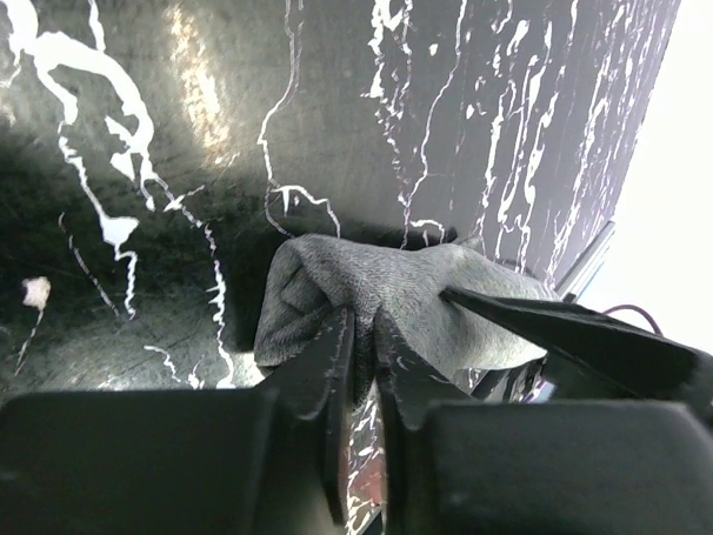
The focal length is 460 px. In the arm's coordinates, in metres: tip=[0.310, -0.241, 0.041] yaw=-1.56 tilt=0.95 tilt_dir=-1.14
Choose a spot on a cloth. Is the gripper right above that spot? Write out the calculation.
Cloth: pixel (319, 273)
Going straight down, the gripper lands at: (366, 316)
Error right in the image: about -0.004 m
Error up in the image: about 0.012 m
Image right, in the arm's axes = (cos(yaw), sin(yaw)) = (cos(-1.56), sin(-1.56)) = (0.011, -1.000)
Image up, in the arm's axes = (-sin(yaw), cos(yaw)) = (1.000, 0.011)
Move = error right * image right + error up * image up = -0.004 * (0.011, -1.000) + 0.012 * (1.000, 0.011) = (0.012, 0.004) m
Target = tip + move = (0.310, -0.241) + (0.012, 0.004) = (0.322, -0.237) m
Distance to move = sqrt(0.012^2 + 0.004^2) = 0.013 m
Lined up (within 0.02 m)? 0.013 < 0.02, so yes
